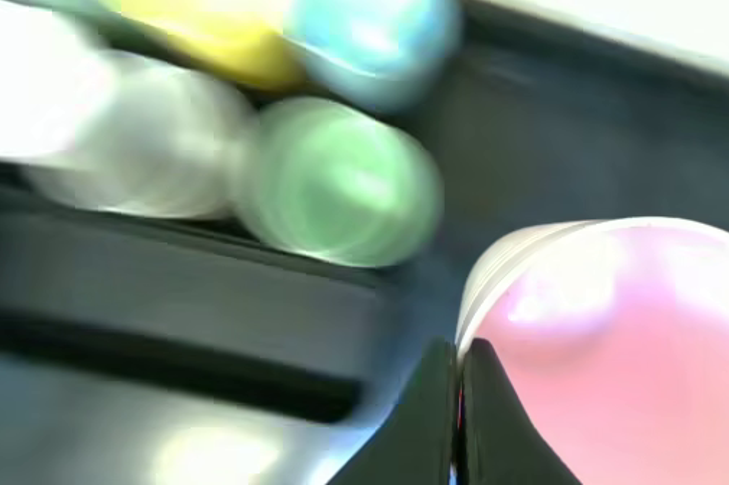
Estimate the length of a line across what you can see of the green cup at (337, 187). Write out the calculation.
Actual span ≈ 7.9 cm
Edges: (320, 259), (357, 112)
Span in pixels = √((357 - 320)² + (259 - 112)²) = 152 px
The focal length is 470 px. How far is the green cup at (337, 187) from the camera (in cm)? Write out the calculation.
Depth = focal length · actual span / span in pixels = 470 · 7.9 / 152 = 24.4 cm
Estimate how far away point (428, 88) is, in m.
0.321
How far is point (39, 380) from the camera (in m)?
0.278
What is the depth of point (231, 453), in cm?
28.5
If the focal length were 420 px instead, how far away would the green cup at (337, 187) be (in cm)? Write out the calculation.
Depth = focal length · actual span / span in pixels = 420 · 7.9 / 152 = 21.8 cm
